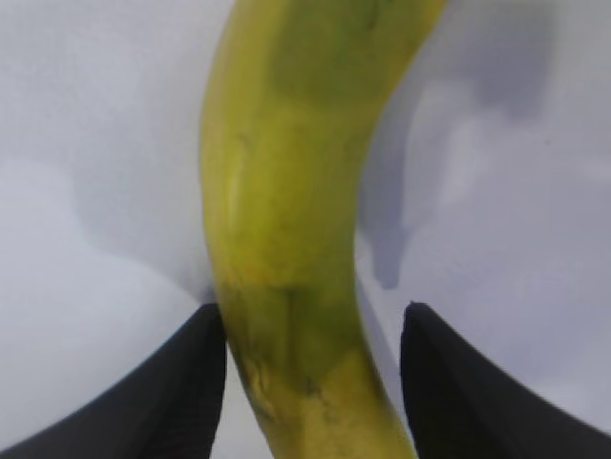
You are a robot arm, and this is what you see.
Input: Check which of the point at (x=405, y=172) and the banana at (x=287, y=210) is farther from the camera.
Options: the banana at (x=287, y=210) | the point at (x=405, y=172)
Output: the point at (x=405, y=172)
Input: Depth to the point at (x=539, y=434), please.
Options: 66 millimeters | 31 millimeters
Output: 66 millimeters
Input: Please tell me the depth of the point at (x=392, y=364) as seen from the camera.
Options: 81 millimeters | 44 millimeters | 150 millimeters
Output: 150 millimeters
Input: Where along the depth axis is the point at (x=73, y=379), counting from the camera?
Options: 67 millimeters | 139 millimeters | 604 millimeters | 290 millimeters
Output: 139 millimeters
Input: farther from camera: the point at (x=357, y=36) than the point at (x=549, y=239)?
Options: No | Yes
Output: No
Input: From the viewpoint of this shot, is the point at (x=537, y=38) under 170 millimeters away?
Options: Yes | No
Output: Yes
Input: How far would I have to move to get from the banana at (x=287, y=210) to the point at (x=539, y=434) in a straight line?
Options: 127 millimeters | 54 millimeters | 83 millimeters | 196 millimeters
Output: 54 millimeters
